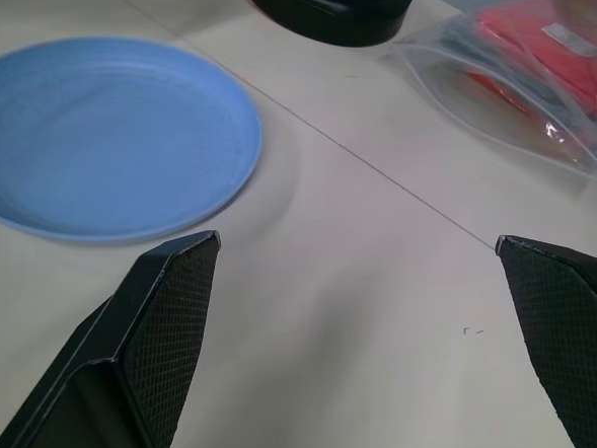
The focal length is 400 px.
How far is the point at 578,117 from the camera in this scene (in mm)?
371

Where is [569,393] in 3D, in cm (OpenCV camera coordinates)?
(5.0, 3.1, 7.3)

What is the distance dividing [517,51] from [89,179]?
40.7cm

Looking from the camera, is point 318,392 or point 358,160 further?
point 358,160

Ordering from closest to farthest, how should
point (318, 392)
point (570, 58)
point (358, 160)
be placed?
point (318, 392)
point (358, 160)
point (570, 58)

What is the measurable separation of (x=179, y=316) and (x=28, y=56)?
29.5 cm

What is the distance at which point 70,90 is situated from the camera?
29.5cm

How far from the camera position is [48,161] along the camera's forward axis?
252 millimetres

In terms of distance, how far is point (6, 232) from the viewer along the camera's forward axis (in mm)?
214

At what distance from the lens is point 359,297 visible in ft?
0.808

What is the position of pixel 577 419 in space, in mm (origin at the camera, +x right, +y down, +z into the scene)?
(50, 35, 71)

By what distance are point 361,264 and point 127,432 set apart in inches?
8.39

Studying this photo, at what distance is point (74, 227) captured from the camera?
22.6 centimetres

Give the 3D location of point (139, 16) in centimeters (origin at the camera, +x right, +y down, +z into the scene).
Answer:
(-15.3, -19.9, 38.2)

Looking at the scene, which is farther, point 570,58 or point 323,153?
point 570,58

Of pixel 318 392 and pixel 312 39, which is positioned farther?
pixel 312 39

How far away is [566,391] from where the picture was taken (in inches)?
2.91

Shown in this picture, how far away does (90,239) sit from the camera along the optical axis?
21.3 centimetres

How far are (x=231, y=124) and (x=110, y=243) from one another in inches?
5.09

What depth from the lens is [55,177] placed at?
0.245 metres

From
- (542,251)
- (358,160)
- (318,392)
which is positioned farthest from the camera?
(358,160)

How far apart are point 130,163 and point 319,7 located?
0.256m

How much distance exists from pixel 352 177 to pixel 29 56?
0.248 m
